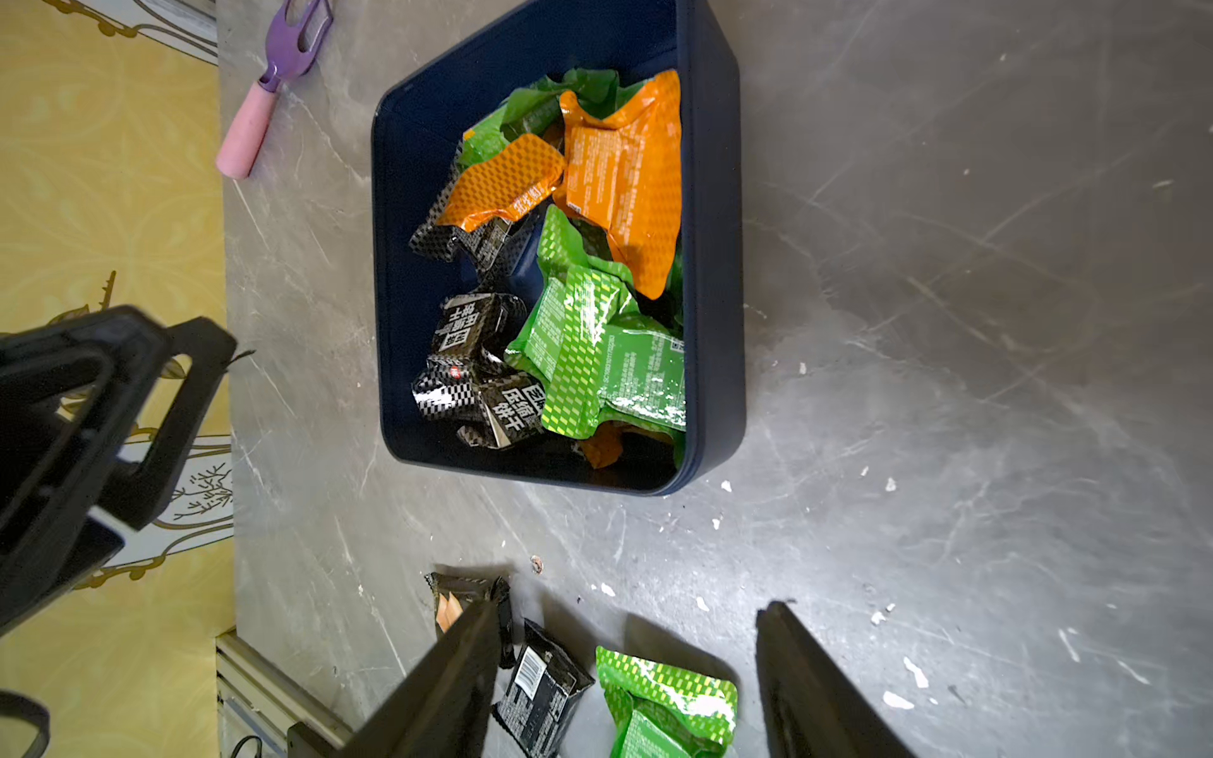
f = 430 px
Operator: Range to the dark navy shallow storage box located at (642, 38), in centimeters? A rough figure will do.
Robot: Depth: 19 centimeters.
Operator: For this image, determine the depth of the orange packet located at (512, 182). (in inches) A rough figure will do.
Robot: The orange packet located at (512, 182) sits about 8 inches away.
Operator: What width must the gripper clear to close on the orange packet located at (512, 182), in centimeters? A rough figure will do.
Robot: Around 3 centimeters across.
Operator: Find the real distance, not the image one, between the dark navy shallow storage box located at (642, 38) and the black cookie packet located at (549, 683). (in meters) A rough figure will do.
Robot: It comes to 0.30 meters.
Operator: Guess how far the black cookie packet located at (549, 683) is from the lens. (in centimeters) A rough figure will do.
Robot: The depth is 23 centimeters.
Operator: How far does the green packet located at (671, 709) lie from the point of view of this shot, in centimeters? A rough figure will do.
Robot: 20 centimeters or so.
